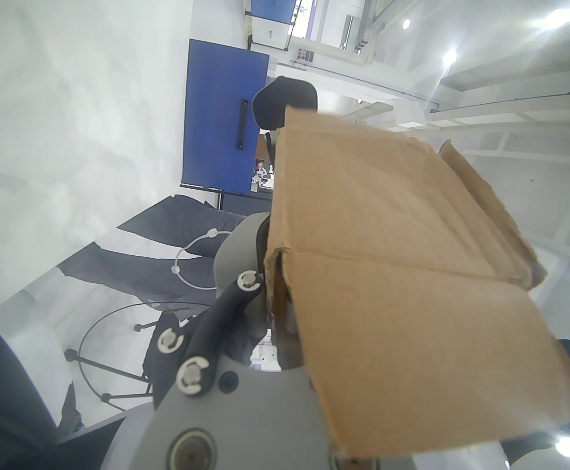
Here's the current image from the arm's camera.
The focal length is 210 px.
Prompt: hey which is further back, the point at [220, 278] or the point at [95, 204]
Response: The point at [95, 204]

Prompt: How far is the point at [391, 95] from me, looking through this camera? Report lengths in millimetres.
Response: Roughly 5450 mm

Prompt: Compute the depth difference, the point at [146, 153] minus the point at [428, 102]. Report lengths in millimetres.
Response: Roughly -4839 mm

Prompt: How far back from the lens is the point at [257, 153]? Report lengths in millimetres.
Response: Roughly 796 mm

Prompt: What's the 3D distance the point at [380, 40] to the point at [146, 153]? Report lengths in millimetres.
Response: Roughly 7586 mm

